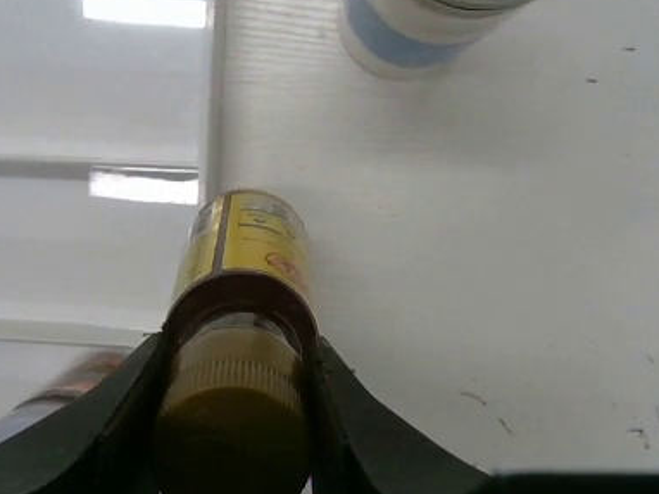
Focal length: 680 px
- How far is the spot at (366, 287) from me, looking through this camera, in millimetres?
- 333 mm
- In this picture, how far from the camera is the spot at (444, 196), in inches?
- 13.0 in
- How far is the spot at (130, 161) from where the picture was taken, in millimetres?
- 313 mm
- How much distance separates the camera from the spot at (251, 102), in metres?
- 0.319 m
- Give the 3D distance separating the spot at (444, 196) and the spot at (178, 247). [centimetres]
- 12.9 cm
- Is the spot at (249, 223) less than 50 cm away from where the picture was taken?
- yes
